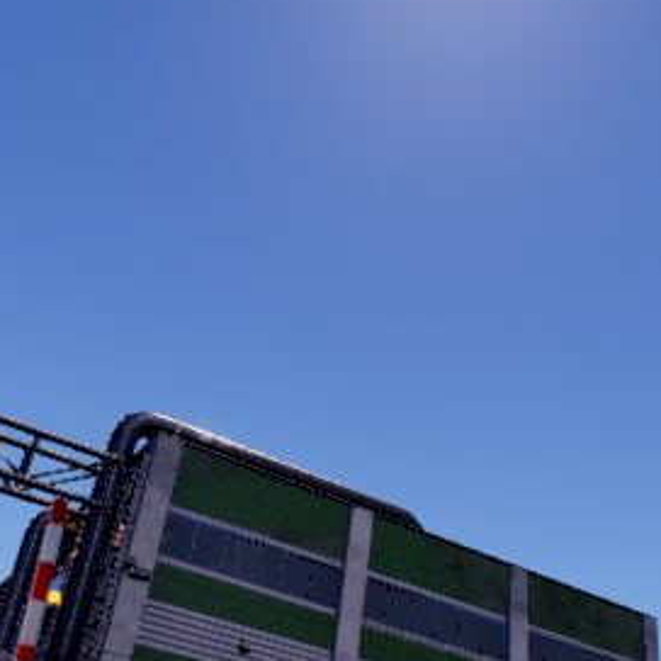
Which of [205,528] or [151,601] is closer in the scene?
[151,601]

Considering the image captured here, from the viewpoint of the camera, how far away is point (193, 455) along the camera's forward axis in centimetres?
2663

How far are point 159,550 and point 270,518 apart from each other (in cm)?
439

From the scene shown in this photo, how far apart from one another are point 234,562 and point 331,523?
171 inches

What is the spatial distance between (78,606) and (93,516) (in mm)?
1616

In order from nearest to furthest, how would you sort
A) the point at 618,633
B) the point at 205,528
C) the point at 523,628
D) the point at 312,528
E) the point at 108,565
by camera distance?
1. the point at 108,565
2. the point at 205,528
3. the point at 312,528
4. the point at 523,628
5. the point at 618,633

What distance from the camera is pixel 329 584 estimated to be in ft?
89.5

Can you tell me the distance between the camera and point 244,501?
2686 centimetres

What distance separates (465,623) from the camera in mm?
29734

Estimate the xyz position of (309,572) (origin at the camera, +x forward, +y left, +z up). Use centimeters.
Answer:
(2709, 78, -919)

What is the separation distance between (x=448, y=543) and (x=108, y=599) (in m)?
20.7

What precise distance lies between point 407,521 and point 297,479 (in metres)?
5.25

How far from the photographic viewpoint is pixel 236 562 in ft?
84.5

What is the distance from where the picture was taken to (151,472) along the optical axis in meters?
25.3

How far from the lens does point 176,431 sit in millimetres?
27521

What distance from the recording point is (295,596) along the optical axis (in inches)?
1030

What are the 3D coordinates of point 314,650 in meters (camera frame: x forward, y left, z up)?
(25.62, 0.57, -11.50)

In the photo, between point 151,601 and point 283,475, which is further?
point 283,475

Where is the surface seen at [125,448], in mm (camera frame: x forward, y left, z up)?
(26144, 7133, -4517)

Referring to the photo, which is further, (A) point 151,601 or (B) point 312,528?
(B) point 312,528

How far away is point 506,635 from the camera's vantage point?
30.3 m

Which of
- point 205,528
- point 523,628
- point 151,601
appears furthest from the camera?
point 523,628

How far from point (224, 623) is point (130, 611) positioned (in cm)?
333
